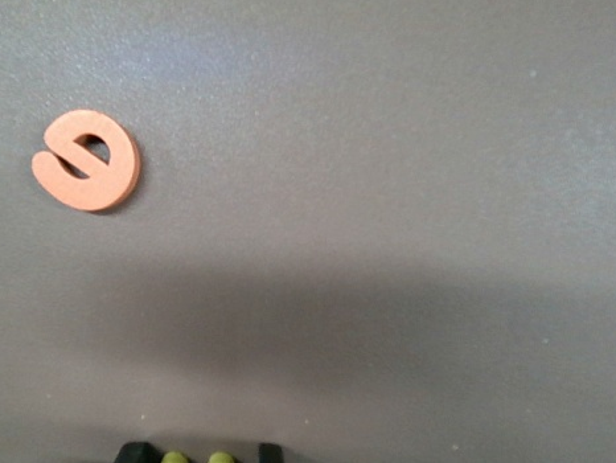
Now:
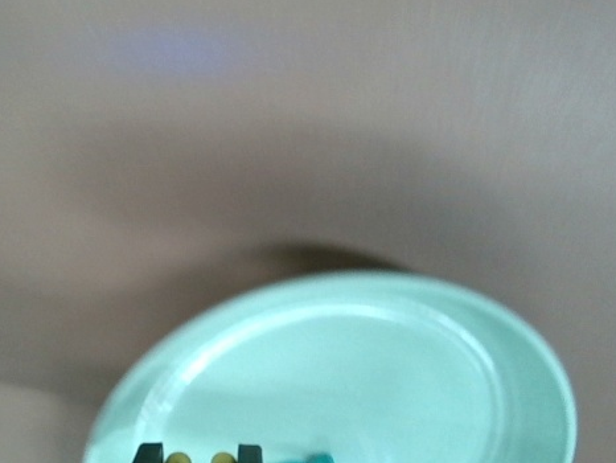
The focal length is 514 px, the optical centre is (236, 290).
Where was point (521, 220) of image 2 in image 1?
out of view
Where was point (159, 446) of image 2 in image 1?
on the gripper
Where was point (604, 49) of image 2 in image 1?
out of view
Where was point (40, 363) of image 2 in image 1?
out of view
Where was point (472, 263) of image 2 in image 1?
out of view
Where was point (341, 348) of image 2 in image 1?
out of view
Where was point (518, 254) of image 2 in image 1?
out of view
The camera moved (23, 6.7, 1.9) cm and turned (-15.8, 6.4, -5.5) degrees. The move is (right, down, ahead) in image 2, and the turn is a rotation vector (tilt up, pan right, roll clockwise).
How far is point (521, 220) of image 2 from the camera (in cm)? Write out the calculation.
Same point in image 1: out of view, so can't triangulate
Depth ≈ 18.8 cm
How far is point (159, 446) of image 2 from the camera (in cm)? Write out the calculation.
Same point in image 1: it moves with the camera, so can't triangulate
Depth ≈ 15.5 cm
